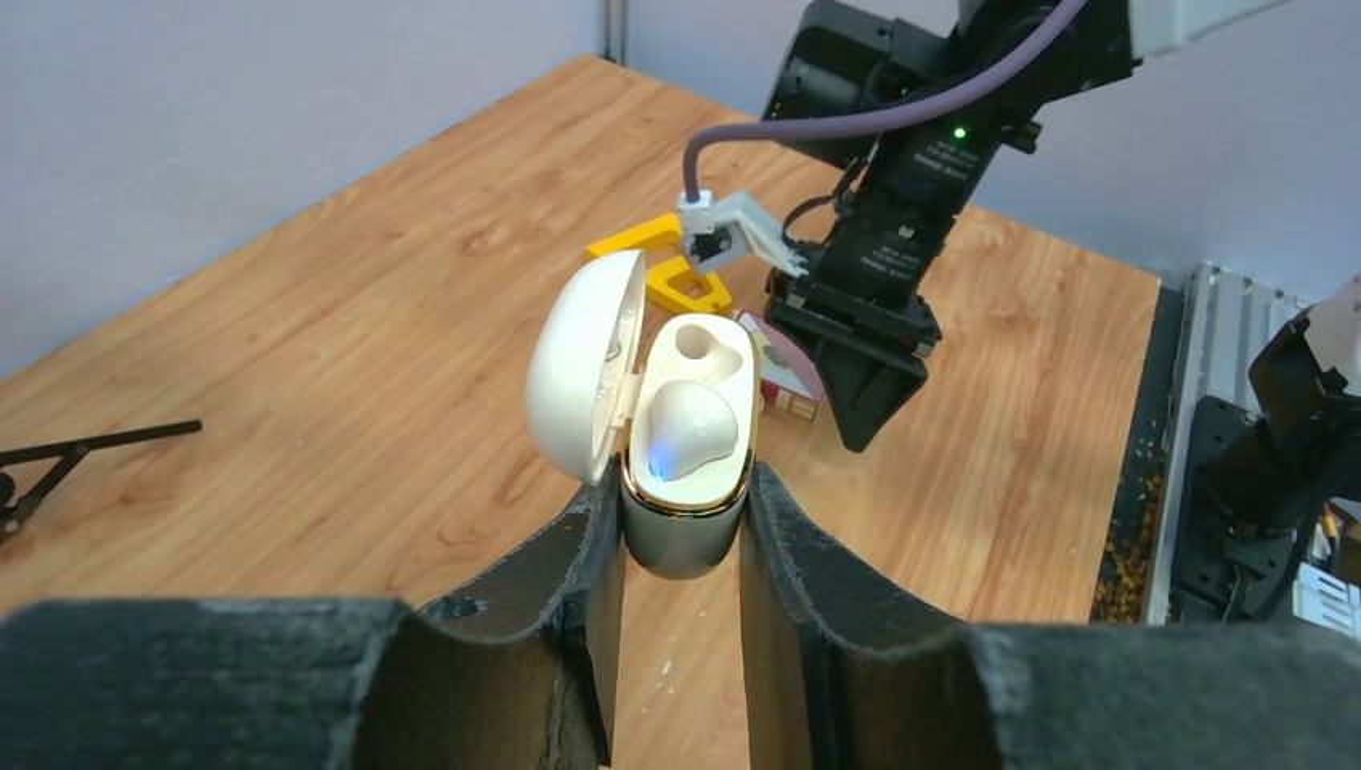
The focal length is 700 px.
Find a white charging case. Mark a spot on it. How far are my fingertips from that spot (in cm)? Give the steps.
Where the fingertips would meet: at (686, 472), depth ≈ 14.9 cm
White charging case: at (588, 397), depth ≈ 10.5 cm
Forward = object depth - fingertip depth = 10.5 - 14.9 = -4.4 cm
Right of the fingertips ≈ -1.4 cm
Down from the fingertips ≈ -1.7 cm
Distance = sqrt(forward^2 + right^2 + down^2) = sqrt((-4.4)^2 + (-1.4)^2 + (-1.7)^2) = 4.9 cm
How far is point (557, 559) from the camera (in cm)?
9.1
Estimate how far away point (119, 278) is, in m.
0.52
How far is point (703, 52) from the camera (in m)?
0.85
